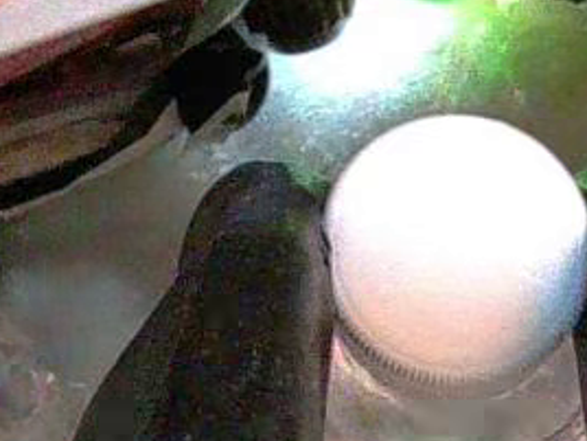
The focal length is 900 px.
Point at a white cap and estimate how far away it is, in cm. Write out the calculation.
Position in the image: (458, 231)
Edge pixels: (458, 117), (458, 393)
Span in pixels = 393 - 117 = 276 px
True span ~ 2.9 cm
Distance from the camera = focal length * true span / span in pixels = 900 * 2.9 / 276 = 9.5 cm
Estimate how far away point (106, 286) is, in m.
0.365
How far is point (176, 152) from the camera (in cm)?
41.9
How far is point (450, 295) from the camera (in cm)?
9.1
